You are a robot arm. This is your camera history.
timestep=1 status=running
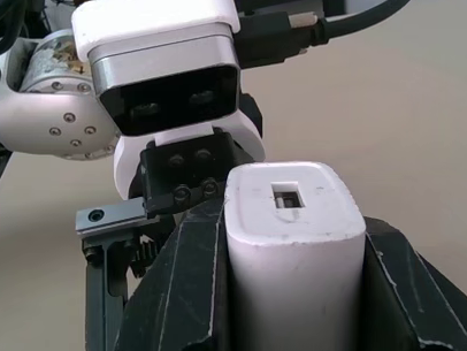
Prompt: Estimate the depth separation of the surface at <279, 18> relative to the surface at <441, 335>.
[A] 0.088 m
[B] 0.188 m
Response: A

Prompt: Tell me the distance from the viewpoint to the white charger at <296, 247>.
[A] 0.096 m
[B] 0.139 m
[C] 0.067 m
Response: C

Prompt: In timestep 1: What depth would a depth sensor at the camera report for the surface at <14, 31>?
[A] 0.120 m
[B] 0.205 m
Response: B

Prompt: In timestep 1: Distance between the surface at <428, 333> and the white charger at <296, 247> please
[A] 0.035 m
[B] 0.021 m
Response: B

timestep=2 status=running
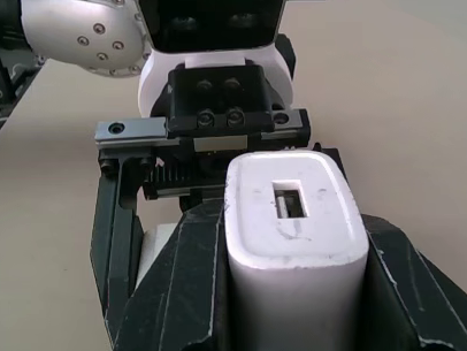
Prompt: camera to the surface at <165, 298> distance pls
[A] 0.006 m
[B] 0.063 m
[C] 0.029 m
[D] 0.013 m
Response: B

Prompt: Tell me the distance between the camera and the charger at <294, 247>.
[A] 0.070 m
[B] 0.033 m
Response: A

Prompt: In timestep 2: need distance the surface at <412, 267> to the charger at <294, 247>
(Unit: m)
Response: 0.018 m

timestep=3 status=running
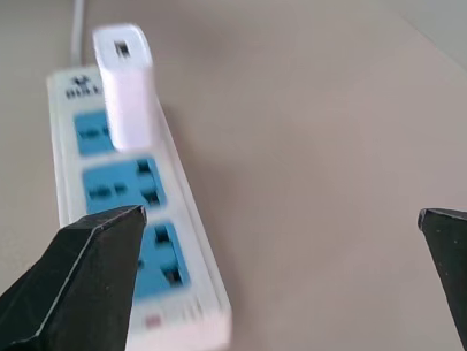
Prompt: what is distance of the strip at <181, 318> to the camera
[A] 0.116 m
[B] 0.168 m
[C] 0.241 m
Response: B

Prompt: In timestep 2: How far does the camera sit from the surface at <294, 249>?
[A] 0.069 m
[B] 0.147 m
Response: A

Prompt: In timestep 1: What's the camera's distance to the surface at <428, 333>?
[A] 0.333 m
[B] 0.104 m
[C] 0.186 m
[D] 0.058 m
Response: D

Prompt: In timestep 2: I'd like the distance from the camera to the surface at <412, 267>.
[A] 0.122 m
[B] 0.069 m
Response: B

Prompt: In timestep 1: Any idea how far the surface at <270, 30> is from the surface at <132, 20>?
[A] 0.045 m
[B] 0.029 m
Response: A

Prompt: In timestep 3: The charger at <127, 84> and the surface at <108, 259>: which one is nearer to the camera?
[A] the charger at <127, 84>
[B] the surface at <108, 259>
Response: B

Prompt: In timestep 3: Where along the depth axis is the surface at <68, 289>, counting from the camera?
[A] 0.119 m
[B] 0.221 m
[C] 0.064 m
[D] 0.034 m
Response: C

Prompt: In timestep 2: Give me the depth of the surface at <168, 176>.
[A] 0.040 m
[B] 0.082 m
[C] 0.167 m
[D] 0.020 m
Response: C

